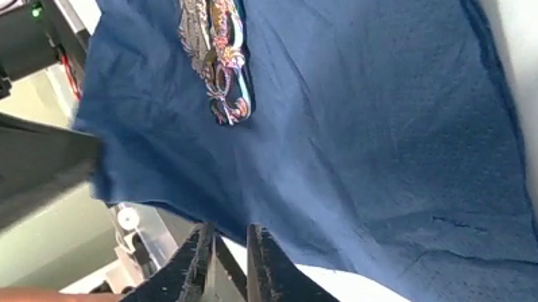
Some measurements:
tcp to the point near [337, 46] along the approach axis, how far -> 1.2cm.
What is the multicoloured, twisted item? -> It looks like a braided cord or rope with a looped end.
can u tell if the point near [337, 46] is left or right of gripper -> Right.
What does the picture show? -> A wrist or gripper camera view of a large piece of dark blue fabric on a pale surface, with a multicoloured braided cord lying on it and dark gripper parts at the edge.
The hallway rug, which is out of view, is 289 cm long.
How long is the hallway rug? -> 289 cm
